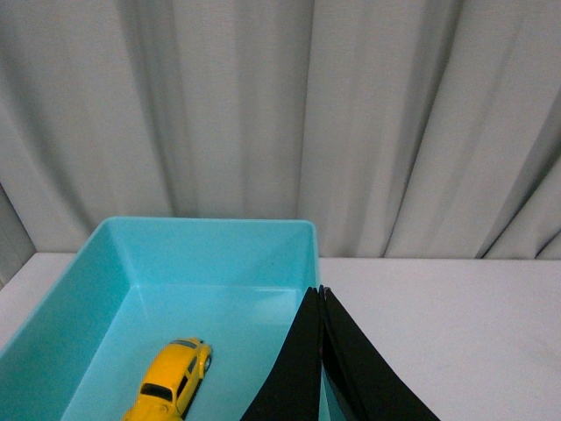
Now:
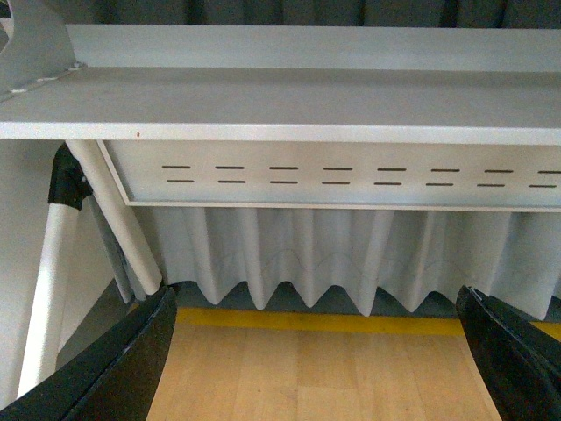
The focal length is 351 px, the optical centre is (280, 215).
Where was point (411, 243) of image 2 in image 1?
hidden
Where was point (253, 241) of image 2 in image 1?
hidden
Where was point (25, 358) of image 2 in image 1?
out of view
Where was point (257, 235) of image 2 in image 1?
hidden
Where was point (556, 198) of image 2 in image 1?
out of view
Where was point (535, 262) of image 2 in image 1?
out of view
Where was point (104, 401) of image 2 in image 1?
on the gripper
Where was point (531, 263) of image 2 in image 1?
out of view
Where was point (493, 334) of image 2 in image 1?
on the gripper
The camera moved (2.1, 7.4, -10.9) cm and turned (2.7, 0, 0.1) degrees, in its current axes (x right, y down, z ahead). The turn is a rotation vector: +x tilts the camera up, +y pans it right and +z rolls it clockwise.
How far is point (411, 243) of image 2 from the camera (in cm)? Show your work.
Match in image 1: hidden, so can't triangulate
Depth ≈ 74.1 cm
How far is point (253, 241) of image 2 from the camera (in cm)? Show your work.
Match in image 1: hidden, so can't triangulate
Depth ≈ 69.8 cm
